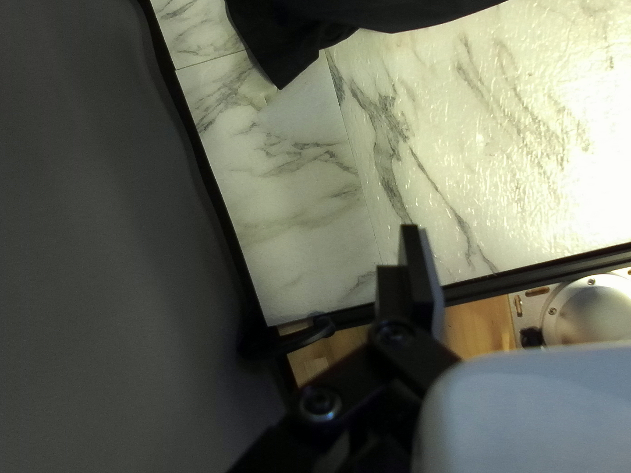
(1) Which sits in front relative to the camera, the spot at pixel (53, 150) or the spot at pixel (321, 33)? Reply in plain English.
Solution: Pretty sure it's the spot at pixel (53, 150).
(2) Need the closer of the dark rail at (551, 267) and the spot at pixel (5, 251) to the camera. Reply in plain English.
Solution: The spot at pixel (5, 251), by the look of it.
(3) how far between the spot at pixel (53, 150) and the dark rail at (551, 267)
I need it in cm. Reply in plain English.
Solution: That's roughly 50.7 centimetres.
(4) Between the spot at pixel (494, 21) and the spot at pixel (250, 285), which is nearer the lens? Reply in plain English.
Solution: The spot at pixel (494, 21), I think.
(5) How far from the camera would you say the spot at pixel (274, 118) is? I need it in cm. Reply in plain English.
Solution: I'd estimate 52.0 centimetres.
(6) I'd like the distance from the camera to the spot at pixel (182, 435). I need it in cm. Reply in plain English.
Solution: Depth: 43.3 centimetres.
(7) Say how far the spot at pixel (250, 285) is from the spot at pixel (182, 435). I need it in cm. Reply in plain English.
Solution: Straight line: 19.4 centimetres.
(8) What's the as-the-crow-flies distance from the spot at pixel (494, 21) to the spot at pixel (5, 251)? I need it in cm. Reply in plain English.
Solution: roughly 45.2 centimetres
